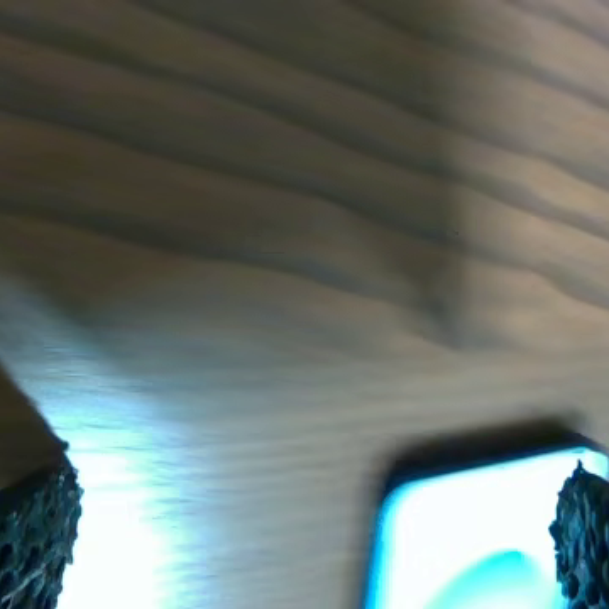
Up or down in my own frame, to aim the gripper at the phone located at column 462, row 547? Move down.
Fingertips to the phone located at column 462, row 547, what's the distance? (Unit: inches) Looks like 2.6 inches.
